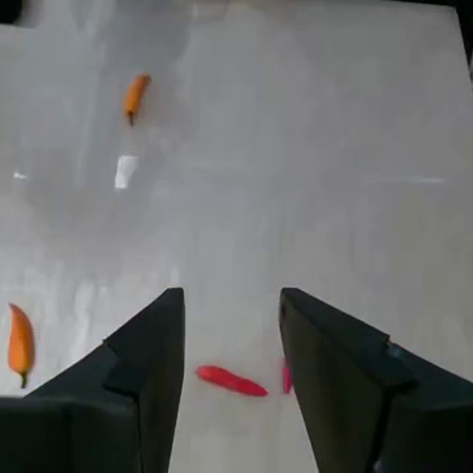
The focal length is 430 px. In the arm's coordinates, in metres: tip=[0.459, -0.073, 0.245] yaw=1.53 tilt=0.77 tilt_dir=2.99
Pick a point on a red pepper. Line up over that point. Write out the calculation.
Red pepper: at (230, 382)
Spot straight below the gripper: (178, 389)
Offset right in the image ≈ 0.039 m
Offset up in the image ≈ 0.005 m
Image right, in the arm's axes = (cos(yaw), sin(yaw)) = (cos(1.53), sin(1.53)) = (0.041, 0.999)
Image up, in the arm's axes = (-sin(yaw), cos(yaw)) = (-0.999, 0.041)
Move = offset right × image right + offset up × image up = 0.039 × (0.041, 0.999) + 0.005 × (-0.999, 0.041) = (-0.003, 0.039) m
New position = tip + move = (0.459, -0.073) + (-0.003, 0.039) = (0.456, -0.034) m
Length of the move = √((-0.003)² + 0.039²) = 0.039 m
Already lined up (within 0.02 m)? 0.039 ≥ 0.02, so no
